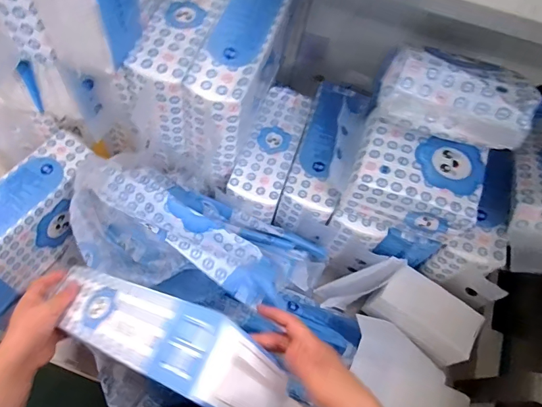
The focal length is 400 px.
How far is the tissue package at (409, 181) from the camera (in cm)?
60.4
